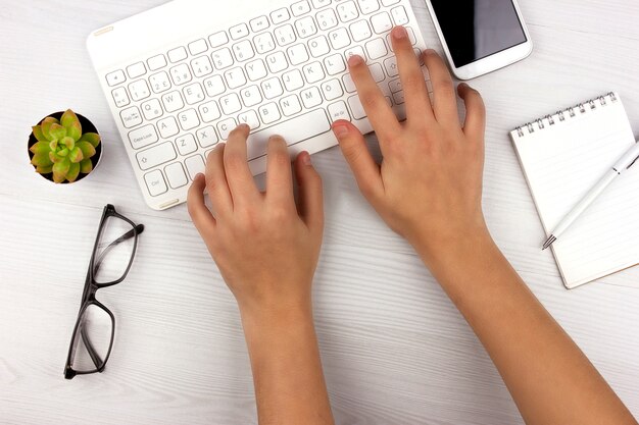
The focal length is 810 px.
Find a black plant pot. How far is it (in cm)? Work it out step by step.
Location: (84, 129)
Opposite edges: (27, 147), (101, 144)
Apparent span = √((101 - 27)² + (147 - 144)²) = 74 px
Real span ≈ 5.6 cm
Distance = focal length × real span / apparent span = 810 × 5.6 / 74 = 61.3 cm
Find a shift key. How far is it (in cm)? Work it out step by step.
Location: (156, 156)
Opposite edges: (138, 163), (175, 149)
Apparent span = √((175 - 138)² + (163 - 149)²) = 40 px
Real span ≈ 3.0 cm
Distance = focal length × real span / apparent span = 810 × 3.0 / 40 = 60.8 cm
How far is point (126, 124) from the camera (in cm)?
61.7
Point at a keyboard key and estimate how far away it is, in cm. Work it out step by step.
Location: (289, 127)
Opposite edges: (248, 146), (327, 118)
Apparent span = √((327 - 248)² + (146 - 118)²) = 84 px
Real span ≈ 6.4 cm
Distance = focal length × real span / apparent span = 810 × 6.4 / 84 = 61.7 cm
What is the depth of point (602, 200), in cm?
62.7
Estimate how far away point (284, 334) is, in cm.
59.8
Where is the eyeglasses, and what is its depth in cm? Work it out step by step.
Location: (101, 277)
Opposite edges: (81, 373), (119, 214)
Apparent span = √((119 - 81)² + (373 - 214)²) = 163 px
Real span ≈ 12.8 cm
Distance = focal length × real span / apparent span = 810 × 12.8 / 163 = 63.6 cm
